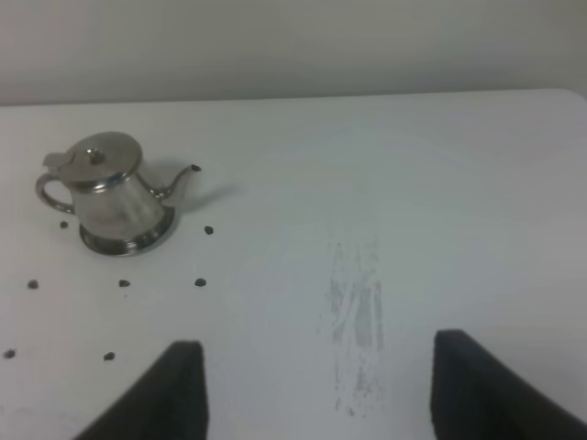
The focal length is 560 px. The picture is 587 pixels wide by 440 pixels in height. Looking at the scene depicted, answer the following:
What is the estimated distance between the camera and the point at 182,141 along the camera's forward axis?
0.63m

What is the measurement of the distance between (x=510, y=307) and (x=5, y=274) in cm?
45.1

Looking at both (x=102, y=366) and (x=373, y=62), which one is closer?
(x=102, y=366)

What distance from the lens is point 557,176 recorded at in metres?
0.56

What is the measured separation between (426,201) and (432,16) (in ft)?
0.73

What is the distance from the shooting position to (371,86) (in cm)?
70.3

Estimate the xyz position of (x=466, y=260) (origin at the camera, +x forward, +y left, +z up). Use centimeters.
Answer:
(50.0, -15.2, -3.6)

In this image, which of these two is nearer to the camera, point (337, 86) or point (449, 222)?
point (449, 222)

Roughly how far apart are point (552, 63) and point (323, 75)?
271 millimetres

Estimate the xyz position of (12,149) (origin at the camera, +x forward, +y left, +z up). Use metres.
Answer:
(0.637, 0.320, 0.080)

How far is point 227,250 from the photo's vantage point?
52.4 cm

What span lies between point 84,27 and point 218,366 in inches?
17.07

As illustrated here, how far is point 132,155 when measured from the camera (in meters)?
0.48

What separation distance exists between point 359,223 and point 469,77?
0.28 meters

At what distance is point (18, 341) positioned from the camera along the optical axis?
0.48m

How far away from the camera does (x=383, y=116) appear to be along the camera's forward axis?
0.63m

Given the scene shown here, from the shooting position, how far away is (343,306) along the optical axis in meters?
0.48

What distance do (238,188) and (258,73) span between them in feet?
0.62

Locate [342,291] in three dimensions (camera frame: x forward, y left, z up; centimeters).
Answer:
(48.9, -4.1, -6.1)

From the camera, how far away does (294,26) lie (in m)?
0.64
